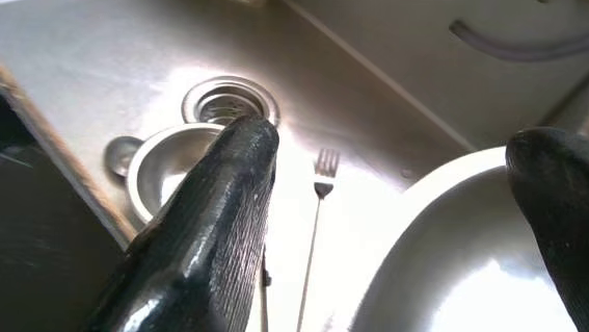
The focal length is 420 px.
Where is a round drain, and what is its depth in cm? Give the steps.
Location: (220, 100)
Opposite edges: (184, 100), (274, 101)
Span in the image = sqrt((274 - 184)^2 + (101 - 100)^2) = 90 px
Actual span: about 10.2 cm
Depth = focal length * actual span / span in the image = 420 * 10.2 / 90 = 47.6 cm
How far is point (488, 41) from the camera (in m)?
0.444
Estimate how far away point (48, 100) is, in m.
0.404
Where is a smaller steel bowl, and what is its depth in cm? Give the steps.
Location: (164, 158)
Opposite edges: (131, 202), (193, 124)
Span in the image = sqrt((193 - 131)^2 + (202 - 124)^2) = 100 px
Actual span: about 9.0 cm
Depth = focal length * actual span / span in the image = 420 * 9.0 / 100 = 37.8 cm
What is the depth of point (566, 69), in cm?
40.1
